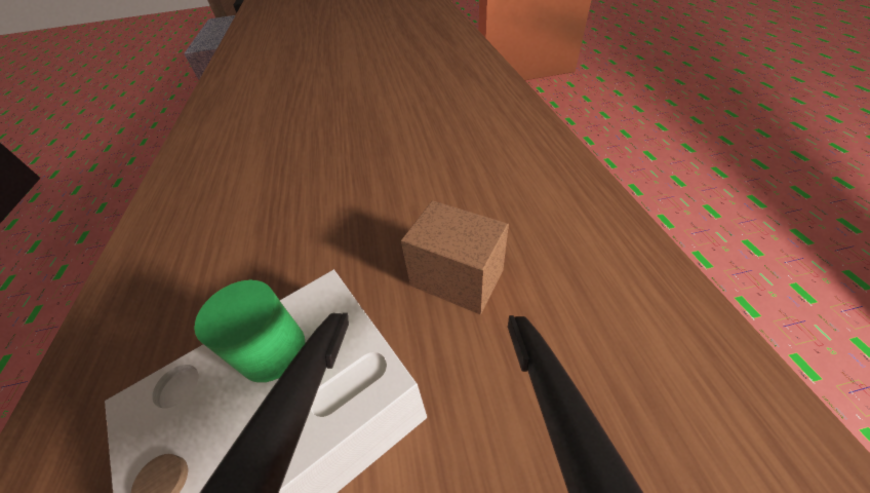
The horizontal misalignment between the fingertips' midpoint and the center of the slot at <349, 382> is 5 centimetres.
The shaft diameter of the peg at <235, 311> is 4 centimetres.
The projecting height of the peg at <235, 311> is 5 centimetres.
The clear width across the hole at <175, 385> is 3 centimetres.
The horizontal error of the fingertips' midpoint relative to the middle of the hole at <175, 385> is 17 centimetres.
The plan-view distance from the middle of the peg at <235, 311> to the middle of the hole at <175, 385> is 6 centimetres.
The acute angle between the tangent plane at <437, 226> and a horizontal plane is 0 deg.
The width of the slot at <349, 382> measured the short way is 2 centimetres.
